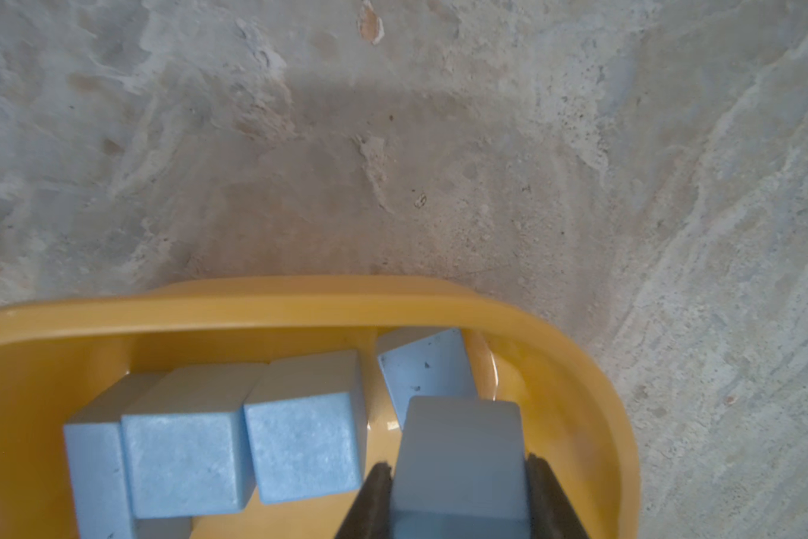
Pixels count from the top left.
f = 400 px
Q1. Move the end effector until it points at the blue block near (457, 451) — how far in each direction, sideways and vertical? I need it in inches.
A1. 0.0 inches to the left, 0.5 inches up.

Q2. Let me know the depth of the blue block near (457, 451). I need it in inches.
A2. 3.4 inches.

